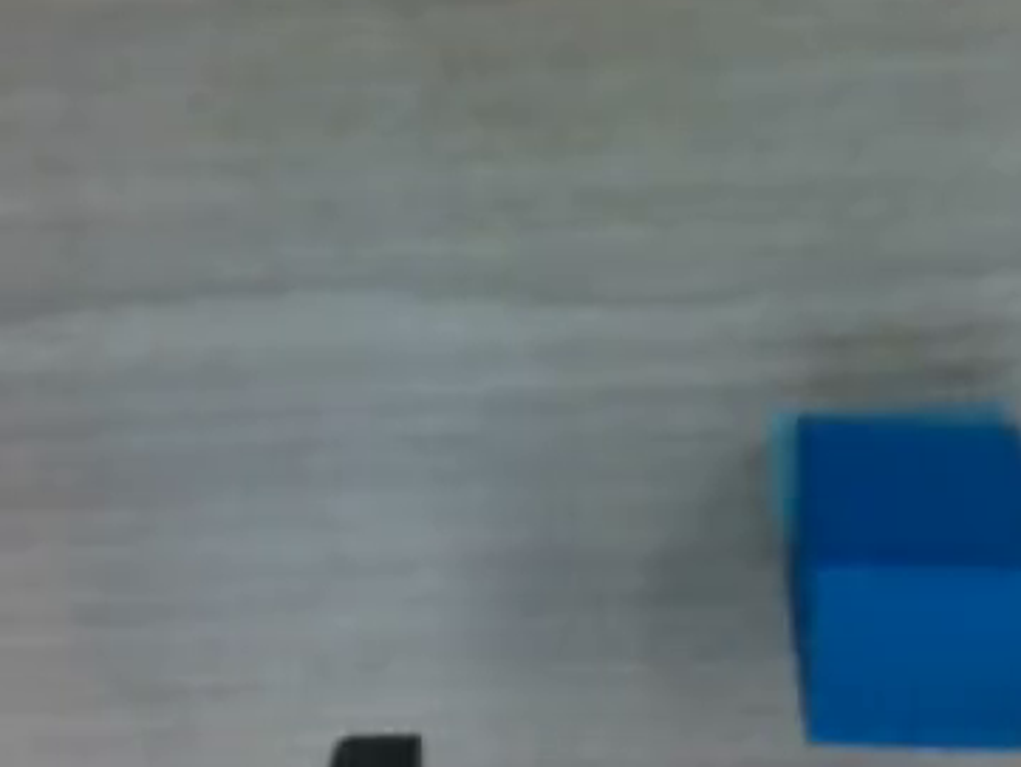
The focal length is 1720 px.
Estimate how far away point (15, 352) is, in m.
0.199
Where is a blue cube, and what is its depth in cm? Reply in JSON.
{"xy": [926, 550], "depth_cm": 17.8}
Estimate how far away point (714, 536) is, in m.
0.208
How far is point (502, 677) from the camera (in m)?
0.220
